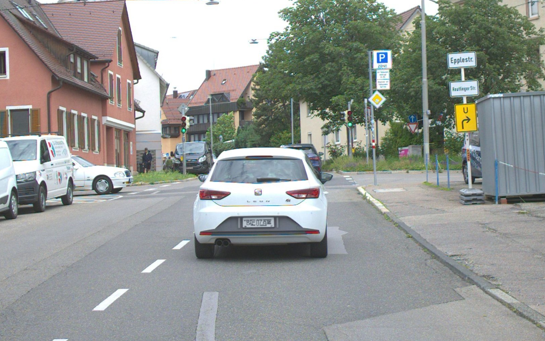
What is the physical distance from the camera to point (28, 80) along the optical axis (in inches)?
1912

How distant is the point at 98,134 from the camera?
179 feet

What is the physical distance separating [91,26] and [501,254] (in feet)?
157

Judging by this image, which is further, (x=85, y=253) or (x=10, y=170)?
(x=10, y=170)

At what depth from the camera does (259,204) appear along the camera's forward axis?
46.1 feet

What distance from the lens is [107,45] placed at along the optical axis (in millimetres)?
58868

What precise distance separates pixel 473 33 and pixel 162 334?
159 ft

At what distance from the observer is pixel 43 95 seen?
48.5m

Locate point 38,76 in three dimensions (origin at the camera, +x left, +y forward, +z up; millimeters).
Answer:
(9855, 48562, 3923)

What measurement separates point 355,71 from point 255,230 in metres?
49.3

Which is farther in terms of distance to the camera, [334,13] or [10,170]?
[334,13]

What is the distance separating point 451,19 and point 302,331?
157ft

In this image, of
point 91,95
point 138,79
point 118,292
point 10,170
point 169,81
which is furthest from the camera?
point 169,81

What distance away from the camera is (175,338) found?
30.2 ft

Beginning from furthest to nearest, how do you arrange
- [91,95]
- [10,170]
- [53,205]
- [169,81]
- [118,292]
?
1. [169,81]
2. [91,95]
3. [53,205]
4. [10,170]
5. [118,292]

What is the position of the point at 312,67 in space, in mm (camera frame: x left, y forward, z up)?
(-2285, 65002, 5742)

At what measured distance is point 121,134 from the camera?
60.4 m

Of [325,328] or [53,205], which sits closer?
[325,328]

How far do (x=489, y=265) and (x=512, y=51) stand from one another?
136ft

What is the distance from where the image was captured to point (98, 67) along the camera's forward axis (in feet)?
182

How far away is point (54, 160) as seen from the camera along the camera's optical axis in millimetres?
29287

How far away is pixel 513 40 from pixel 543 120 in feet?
100

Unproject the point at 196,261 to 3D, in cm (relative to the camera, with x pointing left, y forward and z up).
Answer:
(99, 1517, -119)
